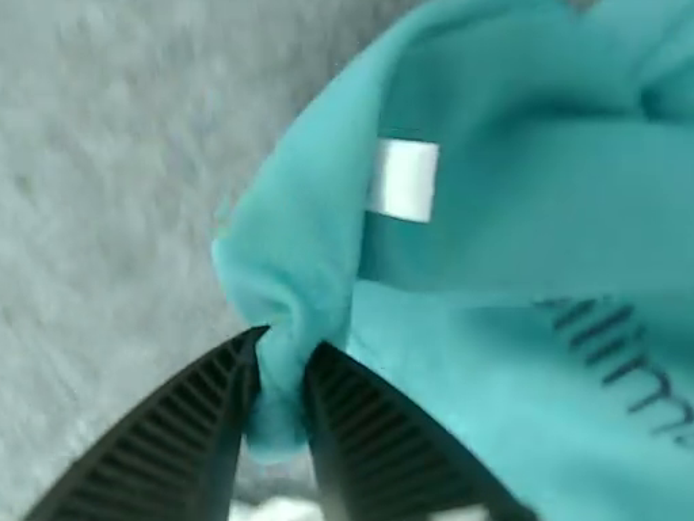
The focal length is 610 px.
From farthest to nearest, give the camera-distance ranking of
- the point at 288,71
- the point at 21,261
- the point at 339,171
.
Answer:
the point at 21,261 > the point at 288,71 > the point at 339,171

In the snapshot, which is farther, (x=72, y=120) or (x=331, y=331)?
(x=72, y=120)

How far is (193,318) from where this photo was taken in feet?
0.62

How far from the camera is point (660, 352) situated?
14.5cm

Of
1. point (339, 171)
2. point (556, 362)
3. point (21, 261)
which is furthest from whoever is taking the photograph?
point (21, 261)

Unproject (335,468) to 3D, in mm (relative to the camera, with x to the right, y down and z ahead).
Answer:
(-2, 32, 95)

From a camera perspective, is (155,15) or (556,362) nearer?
(556,362)

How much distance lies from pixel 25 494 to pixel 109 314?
7.3 centimetres

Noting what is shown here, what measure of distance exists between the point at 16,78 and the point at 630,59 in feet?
0.59

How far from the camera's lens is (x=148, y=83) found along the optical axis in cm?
18.3

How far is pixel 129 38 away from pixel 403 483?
0.512 ft

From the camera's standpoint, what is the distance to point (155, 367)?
19.2cm

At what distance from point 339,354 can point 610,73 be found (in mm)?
90

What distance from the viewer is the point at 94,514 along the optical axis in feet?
0.26

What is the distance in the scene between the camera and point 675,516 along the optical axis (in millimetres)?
145

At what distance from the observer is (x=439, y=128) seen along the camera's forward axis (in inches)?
5.70

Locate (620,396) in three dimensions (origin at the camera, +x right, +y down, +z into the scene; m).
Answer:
(0.063, 0.031, 0.146)

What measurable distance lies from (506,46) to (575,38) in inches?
0.62

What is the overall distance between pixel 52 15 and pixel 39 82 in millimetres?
21

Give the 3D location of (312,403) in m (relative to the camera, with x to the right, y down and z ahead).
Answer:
(-0.006, 0.026, 0.114)

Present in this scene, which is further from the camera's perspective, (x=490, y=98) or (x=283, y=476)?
(x=283, y=476)

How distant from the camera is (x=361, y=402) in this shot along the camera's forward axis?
109 millimetres

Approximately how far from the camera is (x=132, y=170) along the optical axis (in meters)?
0.19
